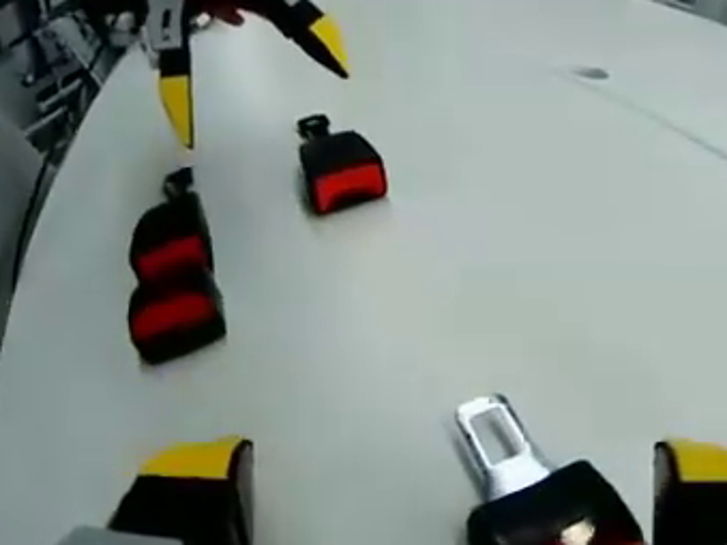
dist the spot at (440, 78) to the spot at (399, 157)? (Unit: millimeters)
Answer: 173
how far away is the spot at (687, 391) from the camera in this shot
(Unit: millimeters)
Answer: 159
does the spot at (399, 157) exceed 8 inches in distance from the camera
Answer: yes
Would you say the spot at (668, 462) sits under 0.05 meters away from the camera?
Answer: no
